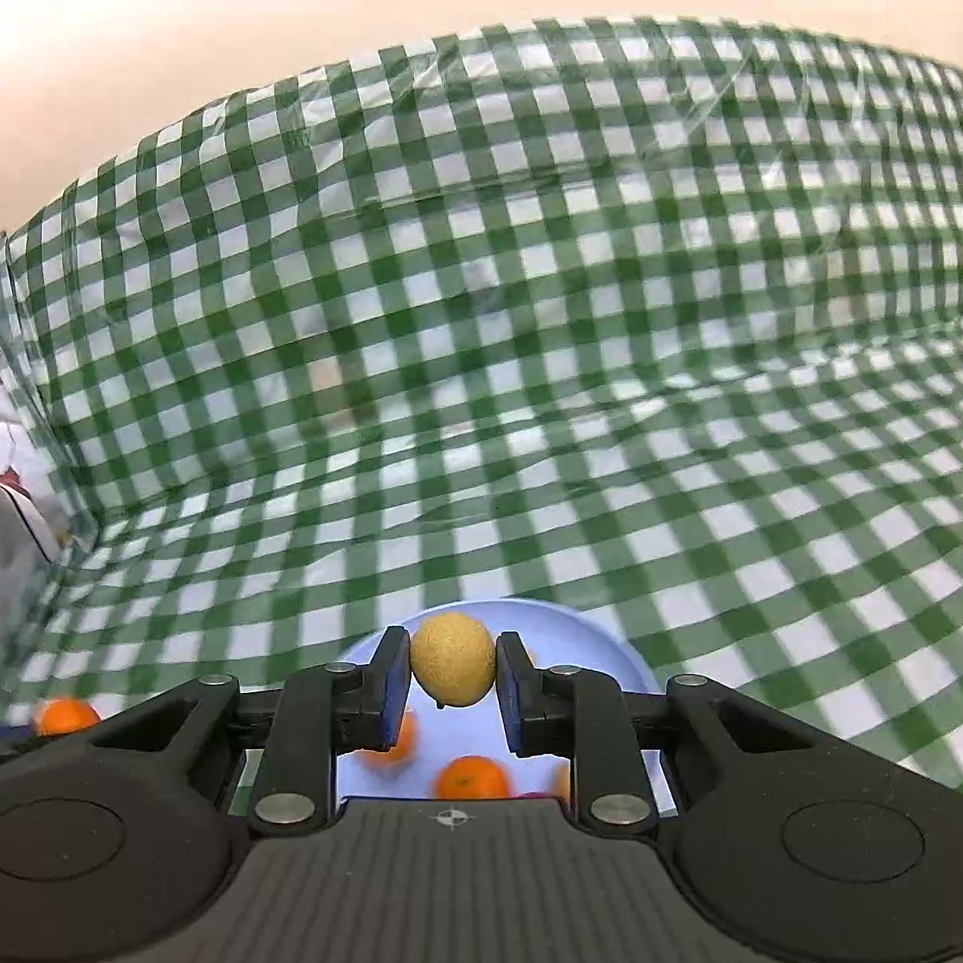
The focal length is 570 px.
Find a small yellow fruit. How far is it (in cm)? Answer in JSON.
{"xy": [453, 659], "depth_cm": 13.3}
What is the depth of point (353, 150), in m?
0.489
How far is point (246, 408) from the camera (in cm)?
58.4
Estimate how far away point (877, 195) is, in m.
0.483
